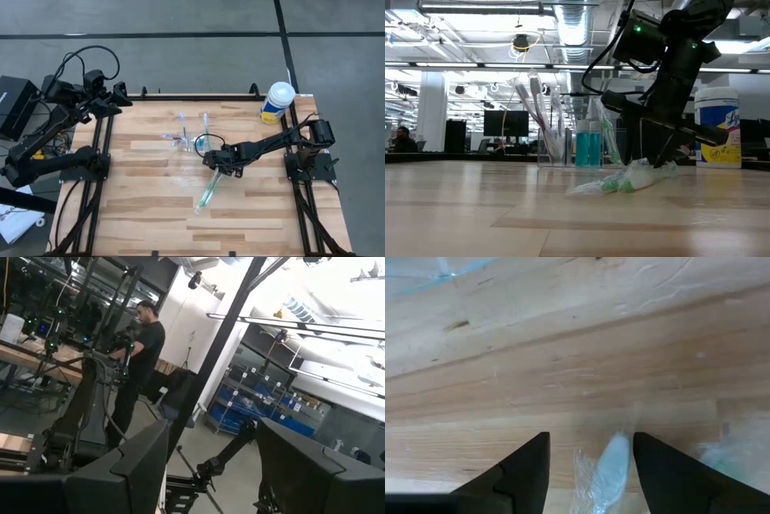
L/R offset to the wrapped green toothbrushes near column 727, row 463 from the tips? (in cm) right 5.1 centimeters
